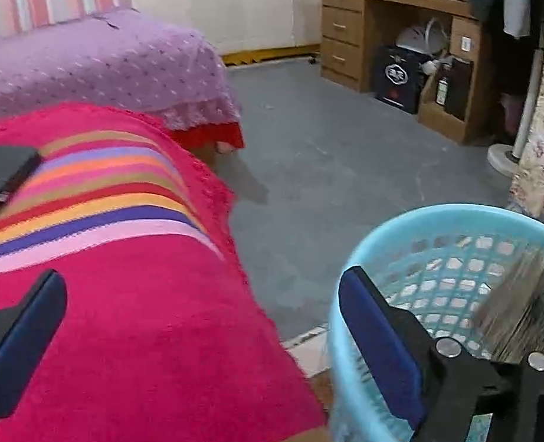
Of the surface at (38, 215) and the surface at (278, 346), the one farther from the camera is the surface at (38, 215).
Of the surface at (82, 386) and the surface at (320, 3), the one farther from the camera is the surface at (320, 3).
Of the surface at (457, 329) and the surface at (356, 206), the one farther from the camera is the surface at (356, 206).
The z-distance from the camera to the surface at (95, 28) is 1.284 m.
